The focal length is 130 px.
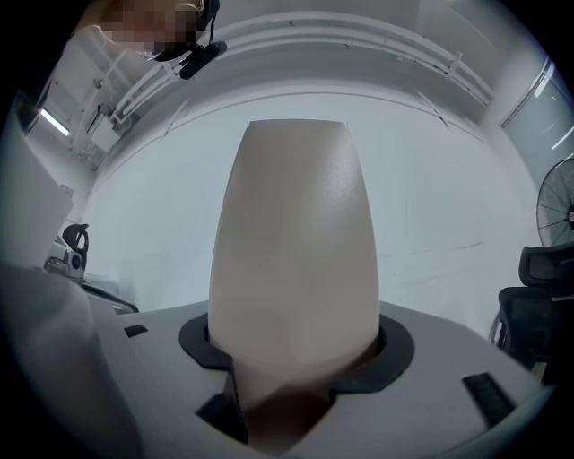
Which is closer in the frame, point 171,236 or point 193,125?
point 171,236

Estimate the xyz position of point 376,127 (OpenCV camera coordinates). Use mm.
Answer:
(475, -552, 565)

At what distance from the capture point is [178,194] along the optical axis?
59.2cm

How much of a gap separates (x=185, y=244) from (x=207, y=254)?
141 mm

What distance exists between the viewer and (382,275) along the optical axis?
15.35 inches

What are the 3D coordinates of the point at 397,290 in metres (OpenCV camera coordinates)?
(0.370, 0.215, 0.366)

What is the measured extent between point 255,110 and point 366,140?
27.71 inches

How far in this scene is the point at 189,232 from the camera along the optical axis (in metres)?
0.52

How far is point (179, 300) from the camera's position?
1.456 feet

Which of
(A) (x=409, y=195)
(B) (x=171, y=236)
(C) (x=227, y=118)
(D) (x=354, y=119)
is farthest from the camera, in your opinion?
(C) (x=227, y=118)

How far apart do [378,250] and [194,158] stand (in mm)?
1023

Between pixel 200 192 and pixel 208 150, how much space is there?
0.954 ft

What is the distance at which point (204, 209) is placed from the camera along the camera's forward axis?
21.29 inches

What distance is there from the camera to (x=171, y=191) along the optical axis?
0.61 metres

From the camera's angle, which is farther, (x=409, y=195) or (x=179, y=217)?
(x=179, y=217)

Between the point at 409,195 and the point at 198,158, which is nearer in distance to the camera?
the point at 409,195

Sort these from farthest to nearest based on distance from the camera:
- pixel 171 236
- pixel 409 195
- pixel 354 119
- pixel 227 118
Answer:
pixel 227 118, pixel 354 119, pixel 171 236, pixel 409 195

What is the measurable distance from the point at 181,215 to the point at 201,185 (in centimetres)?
17.7

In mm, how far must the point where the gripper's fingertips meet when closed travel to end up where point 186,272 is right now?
576

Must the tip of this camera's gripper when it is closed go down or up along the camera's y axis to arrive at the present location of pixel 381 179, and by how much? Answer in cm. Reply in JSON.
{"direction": "up", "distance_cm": 25.6}

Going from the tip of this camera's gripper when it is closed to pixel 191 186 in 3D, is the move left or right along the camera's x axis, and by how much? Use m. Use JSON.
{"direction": "left", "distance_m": 0.495}

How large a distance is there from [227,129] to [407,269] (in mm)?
1137

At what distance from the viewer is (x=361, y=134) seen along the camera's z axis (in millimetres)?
560

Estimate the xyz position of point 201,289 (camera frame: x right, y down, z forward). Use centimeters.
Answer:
(-34.5, 23.9, 45.0)

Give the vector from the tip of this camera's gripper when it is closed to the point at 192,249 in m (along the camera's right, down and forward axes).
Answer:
(-0.404, 0.037, 0.391)

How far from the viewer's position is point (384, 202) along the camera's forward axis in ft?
1.50

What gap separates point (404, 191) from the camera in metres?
0.46
